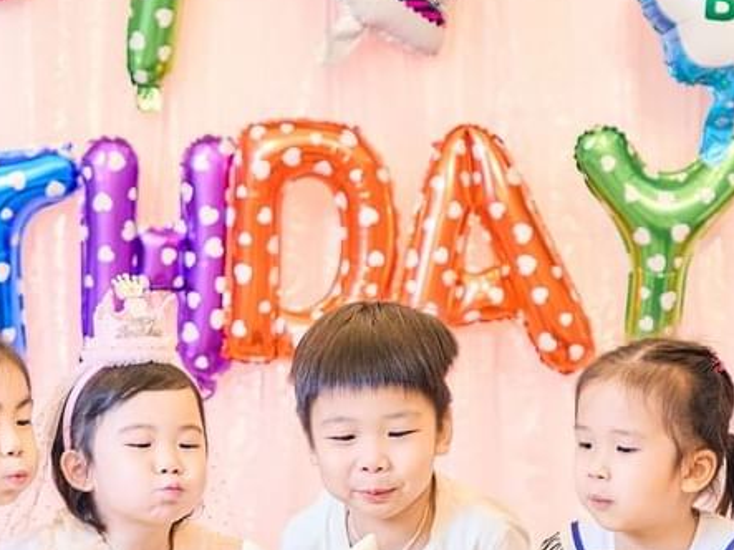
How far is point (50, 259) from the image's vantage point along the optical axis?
182 inches

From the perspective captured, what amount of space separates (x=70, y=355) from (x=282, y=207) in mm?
547

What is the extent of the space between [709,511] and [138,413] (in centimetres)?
103

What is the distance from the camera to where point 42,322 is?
4618mm

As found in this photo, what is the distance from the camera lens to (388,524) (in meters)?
3.18

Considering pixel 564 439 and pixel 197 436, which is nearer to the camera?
pixel 197 436

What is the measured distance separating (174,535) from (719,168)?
1.77 m

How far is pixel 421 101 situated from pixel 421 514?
168 centimetres

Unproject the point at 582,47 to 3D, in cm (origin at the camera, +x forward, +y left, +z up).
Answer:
(472, -46, 48)

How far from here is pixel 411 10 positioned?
4527 millimetres

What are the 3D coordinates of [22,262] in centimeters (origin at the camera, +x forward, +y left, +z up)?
(461, 73, 3)

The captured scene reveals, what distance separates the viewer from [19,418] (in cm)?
322

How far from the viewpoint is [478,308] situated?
179 inches

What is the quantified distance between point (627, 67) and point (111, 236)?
3.78 feet

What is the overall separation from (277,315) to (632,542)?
1.51 meters

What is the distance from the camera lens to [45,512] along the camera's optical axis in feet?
11.2

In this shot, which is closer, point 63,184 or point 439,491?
point 439,491

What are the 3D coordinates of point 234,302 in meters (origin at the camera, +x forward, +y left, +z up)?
(4.52, 0.27, -0.06)

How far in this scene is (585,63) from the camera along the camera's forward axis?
472cm

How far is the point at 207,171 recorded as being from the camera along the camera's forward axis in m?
4.53

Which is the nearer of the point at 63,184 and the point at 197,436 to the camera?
the point at 197,436
